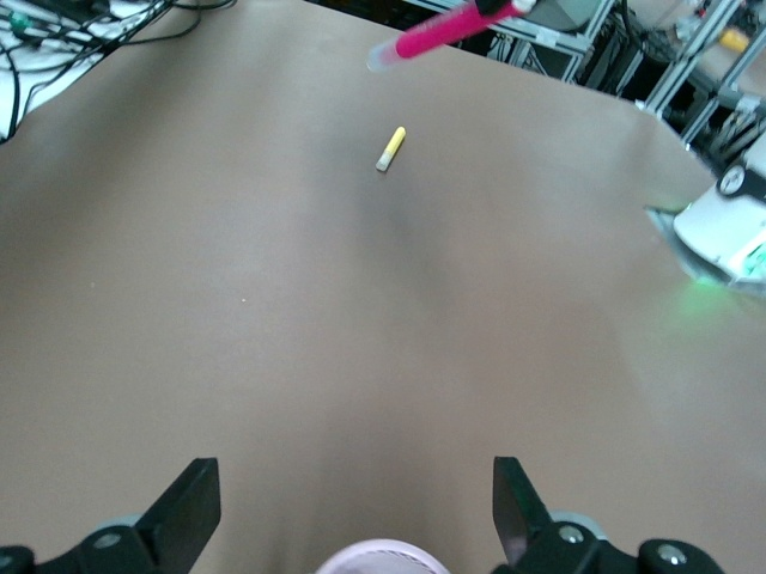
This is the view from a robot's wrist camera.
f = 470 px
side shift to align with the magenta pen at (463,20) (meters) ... 0.081 to the right
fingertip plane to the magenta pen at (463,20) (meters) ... 0.290
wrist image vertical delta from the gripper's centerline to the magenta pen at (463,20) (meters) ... 0.290 up
